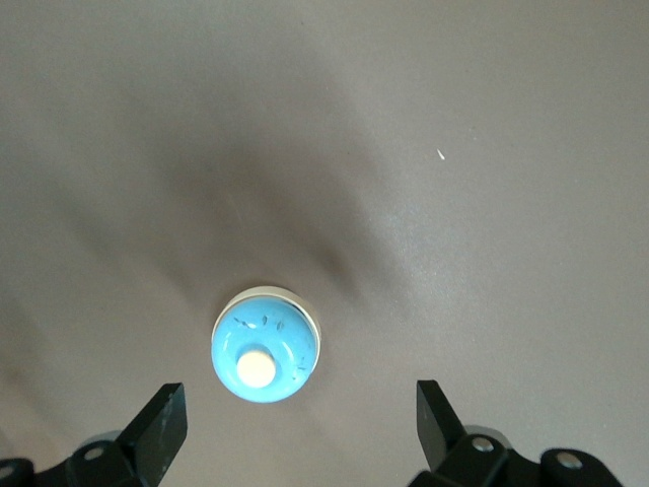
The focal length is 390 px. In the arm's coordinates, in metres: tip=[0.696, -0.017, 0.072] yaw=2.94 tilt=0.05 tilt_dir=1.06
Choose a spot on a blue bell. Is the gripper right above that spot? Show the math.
Blue bell: at (266, 347)
Spot straight below the gripper: (306, 344)
Error right in the image ≈ -0.021 m
Error up in the image ≈ 0.002 m
Image right, in the arm's axes = (cos(yaw), sin(yaw)) = (cos(2.94), sin(2.94)) = (-0.980, 0.200)
Image up, in the arm's axes = (-sin(yaw), cos(yaw)) = (-0.200, -0.980)
Move = error right · image right + error up · image up = -0.021 · (-0.980, 0.200) + 0.002 · (-0.200, -0.980) = (0.020, -0.006) m
New position = tip + move = (0.696, -0.017) + (0.020, -0.006) = (0.716, -0.023) m
Length of the move = √(0.020² + (-0.006)²) = 0.021 m
Lined up (within 0.02 m)? 0.021 ≥ 0.02, so no
